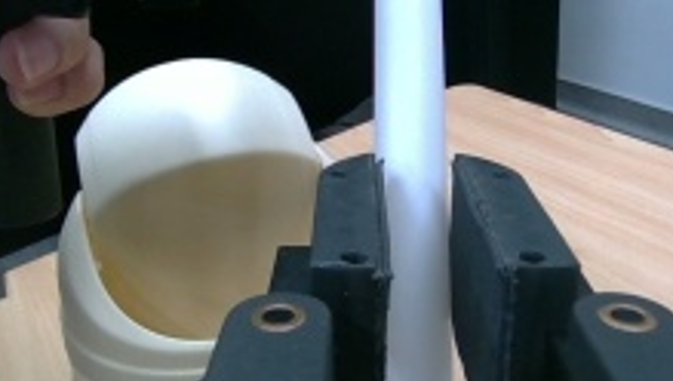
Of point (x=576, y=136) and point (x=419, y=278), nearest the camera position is point (x=419, y=278).
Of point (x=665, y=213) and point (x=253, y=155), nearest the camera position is point (x=253, y=155).
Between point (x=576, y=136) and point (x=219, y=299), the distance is four hundred fifty-one millimetres.
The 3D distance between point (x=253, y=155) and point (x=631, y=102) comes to one thousand seven hundred seventy millimetres.
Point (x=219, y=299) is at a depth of two hundred sixty-six millimetres.
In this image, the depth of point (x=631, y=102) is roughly one thousand seven hundred ninety-eight millimetres.
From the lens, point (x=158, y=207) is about two hundred fifty-one millimetres away.
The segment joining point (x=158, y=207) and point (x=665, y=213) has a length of three hundred ninety-two millimetres.
